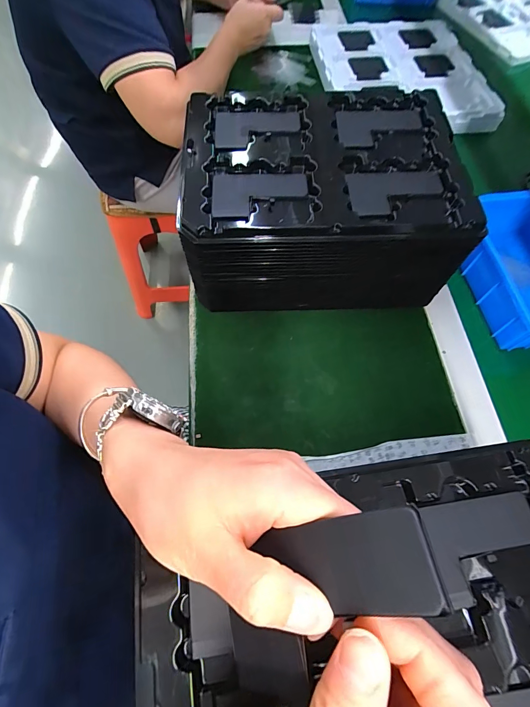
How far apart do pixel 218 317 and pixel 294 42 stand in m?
0.687

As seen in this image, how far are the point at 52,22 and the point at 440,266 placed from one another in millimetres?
661

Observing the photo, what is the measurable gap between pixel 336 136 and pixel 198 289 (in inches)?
8.88

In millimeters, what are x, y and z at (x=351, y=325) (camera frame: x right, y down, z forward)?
(107, -35, 425)

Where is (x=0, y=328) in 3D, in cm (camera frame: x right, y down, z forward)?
(-19.8, -1.8, 25.5)

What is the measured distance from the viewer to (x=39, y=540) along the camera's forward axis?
0.655 ft

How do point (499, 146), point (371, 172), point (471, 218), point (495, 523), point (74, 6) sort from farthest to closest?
point (499, 146), point (74, 6), point (371, 172), point (471, 218), point (495, 523)

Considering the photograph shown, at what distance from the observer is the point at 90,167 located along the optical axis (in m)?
0.777

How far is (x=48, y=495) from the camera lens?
222 millimetres

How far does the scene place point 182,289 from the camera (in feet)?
3.782

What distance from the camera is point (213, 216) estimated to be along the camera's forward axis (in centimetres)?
32.8

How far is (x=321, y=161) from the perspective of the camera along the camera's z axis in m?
0.354

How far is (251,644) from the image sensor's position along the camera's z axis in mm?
145

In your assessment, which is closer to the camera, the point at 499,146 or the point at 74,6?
the point at 74,6

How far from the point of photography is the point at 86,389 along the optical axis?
0.911 ft

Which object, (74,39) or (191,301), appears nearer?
(191,301)

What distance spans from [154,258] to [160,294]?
383 millimetres

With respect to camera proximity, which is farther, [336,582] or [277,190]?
[277,190]

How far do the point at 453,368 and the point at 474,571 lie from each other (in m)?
0.241

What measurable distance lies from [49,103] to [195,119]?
0.512m

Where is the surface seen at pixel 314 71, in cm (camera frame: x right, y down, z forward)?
(10.1, -57.8, 70.1)

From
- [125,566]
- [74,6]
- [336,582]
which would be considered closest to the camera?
[336,582]

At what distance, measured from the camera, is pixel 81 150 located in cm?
74.7
